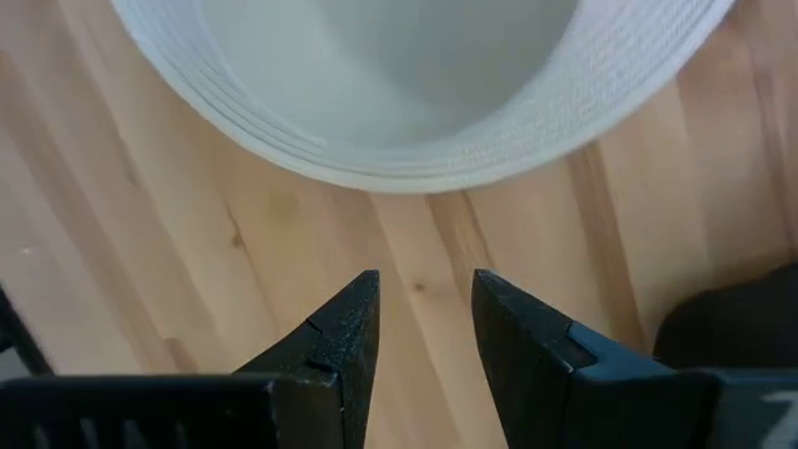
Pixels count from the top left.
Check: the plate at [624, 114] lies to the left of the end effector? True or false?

False.

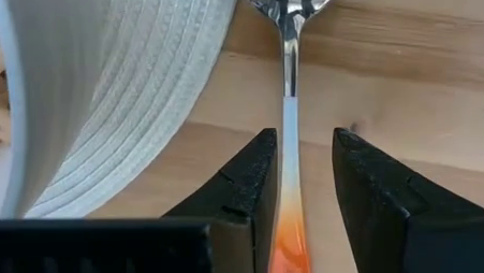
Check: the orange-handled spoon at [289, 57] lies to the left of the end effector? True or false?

True.

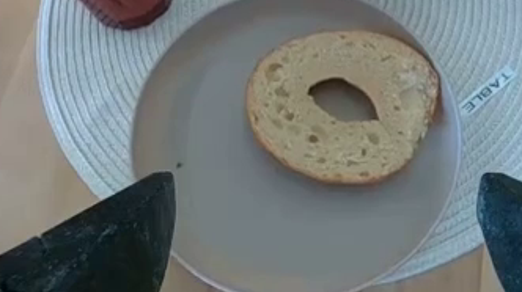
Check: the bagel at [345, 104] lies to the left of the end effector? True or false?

False.

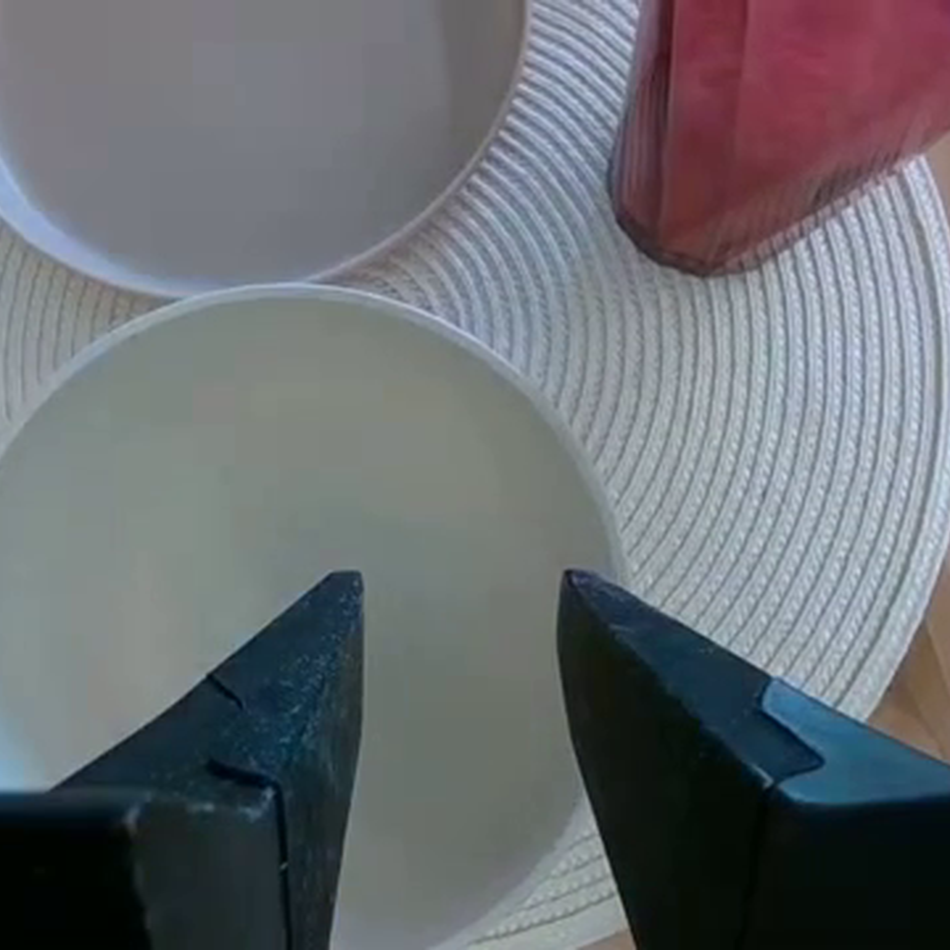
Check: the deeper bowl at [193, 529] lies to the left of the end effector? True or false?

True.

